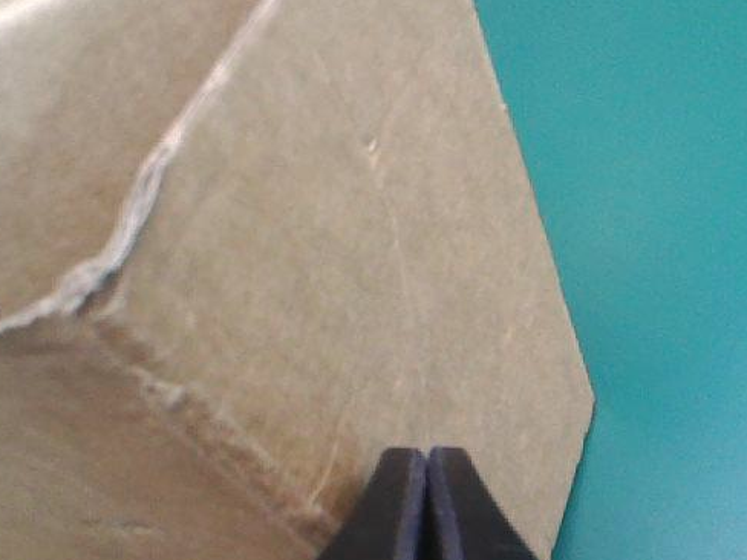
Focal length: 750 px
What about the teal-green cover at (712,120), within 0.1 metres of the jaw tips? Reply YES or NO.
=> NO.
